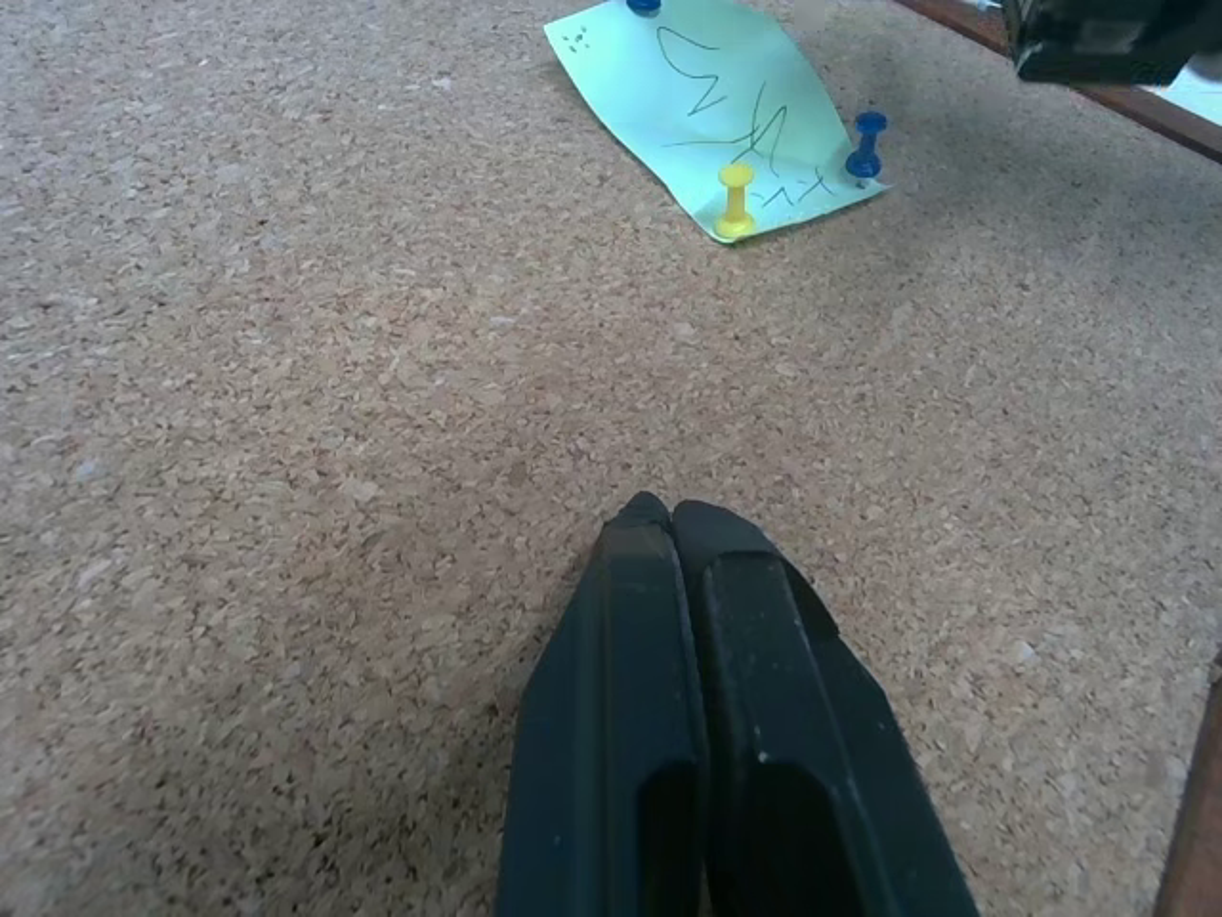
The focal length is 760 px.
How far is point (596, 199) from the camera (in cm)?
15.0
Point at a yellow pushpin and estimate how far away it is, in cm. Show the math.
Location: (736, 224)
Edge pixels: (735, 163), (735, 237)
Span in the image = 237 - 163 = 74 px
Physical span ≈ 1.4 cm
Distance from the camera = focal length · physical span / span in the image = 760 · 1.4 / 74 = 14.4 cm
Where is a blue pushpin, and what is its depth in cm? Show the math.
Location: (863, 163)
Edge pixels: (860, 186), (870, 112)
Span in the image = √((870 - 860)² + (186 - 112)²) = 75 px
Physical span ≈ 1.6 cm
Distance from the camera = focal length · physical span / span in the image = 760 · 1.6 / 75 = 16.2 cm
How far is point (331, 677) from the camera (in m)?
0.09
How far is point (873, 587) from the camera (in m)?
0.11
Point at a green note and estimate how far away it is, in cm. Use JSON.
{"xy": [701, 86], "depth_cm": 17.4}
